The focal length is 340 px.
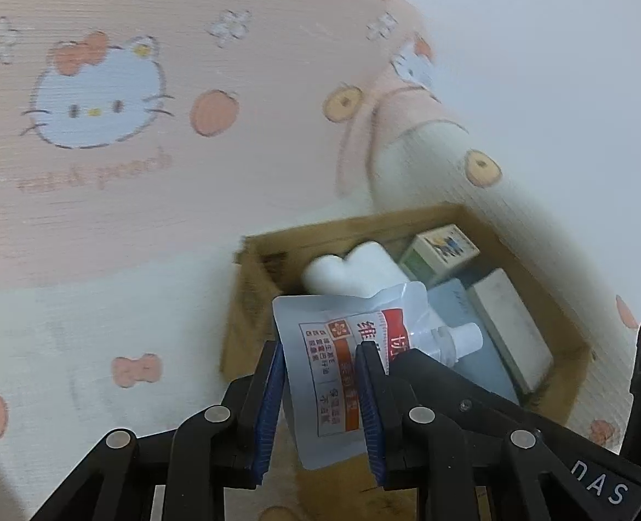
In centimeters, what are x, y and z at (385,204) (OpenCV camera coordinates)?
(9.8, -8.5, 49.5)

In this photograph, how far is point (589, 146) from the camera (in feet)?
1.19

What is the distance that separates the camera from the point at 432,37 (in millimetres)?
520

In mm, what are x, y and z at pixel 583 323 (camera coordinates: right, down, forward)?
(294, 70, 287)

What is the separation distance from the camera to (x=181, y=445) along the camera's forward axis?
64mm

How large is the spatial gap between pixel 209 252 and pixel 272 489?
29.9 centimetres

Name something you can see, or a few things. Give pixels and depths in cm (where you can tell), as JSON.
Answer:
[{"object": "spouted pouch", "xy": [333, 372], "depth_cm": 11.9}, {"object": "open cardboard box", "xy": [257, 317]}, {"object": "pink bedspread", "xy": [125, 130], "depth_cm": 34.9}]

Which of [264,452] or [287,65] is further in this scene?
[287,65]

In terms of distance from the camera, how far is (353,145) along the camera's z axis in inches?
20.63

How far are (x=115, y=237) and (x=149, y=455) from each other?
388 millimetres

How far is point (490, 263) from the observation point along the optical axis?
1.183ft

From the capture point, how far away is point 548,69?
38.4 cm

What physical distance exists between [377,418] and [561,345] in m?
0.34

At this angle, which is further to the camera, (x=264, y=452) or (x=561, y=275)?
(x=561, y=275)

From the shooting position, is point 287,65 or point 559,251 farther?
point 287,65

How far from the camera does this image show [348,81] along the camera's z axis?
0.49m

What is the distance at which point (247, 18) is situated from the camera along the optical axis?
36.0cm

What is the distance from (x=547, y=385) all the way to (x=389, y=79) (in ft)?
1.63
